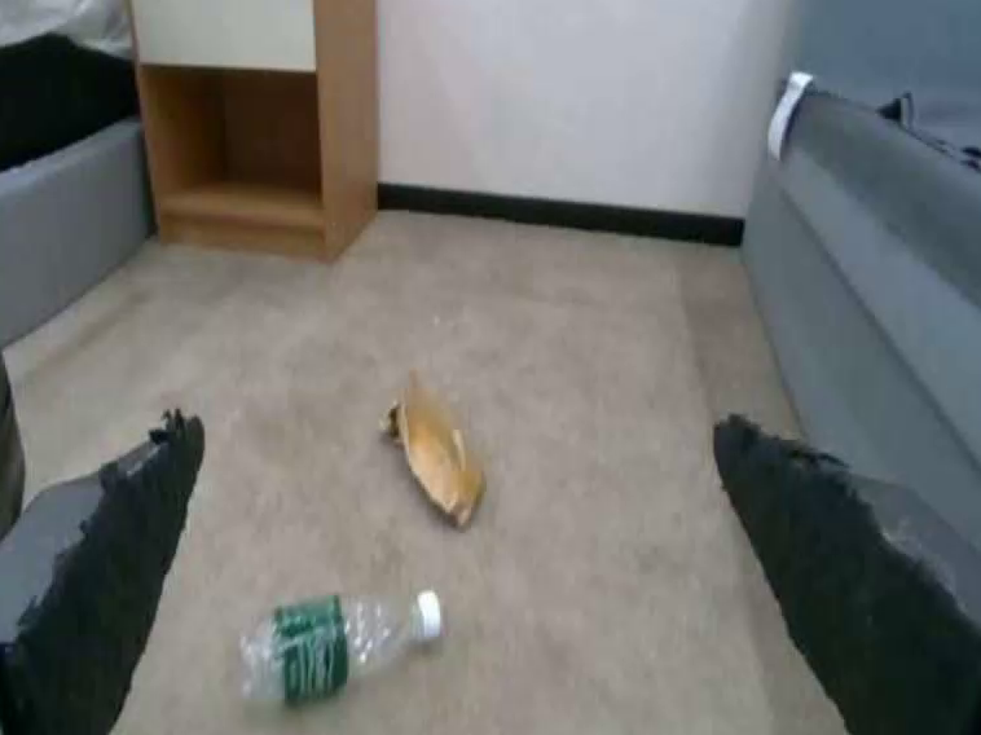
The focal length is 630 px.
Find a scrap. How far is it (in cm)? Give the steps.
Position in the image: (439, 453)
Edge pixels: (401, 394), (473, 514)
Apparent size = √((473 - 401)² + (514 - 394)²) = 140 px
Real size ≈ 16.1 cm
Depth = focal length × real size / apparent size = 630 × 16.1 / 140 = 72.5 cm
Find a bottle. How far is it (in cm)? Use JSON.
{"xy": [333, 633], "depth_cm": 52.2}
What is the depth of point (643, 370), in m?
0.980
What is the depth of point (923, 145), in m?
0.602
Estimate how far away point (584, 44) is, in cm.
130.1
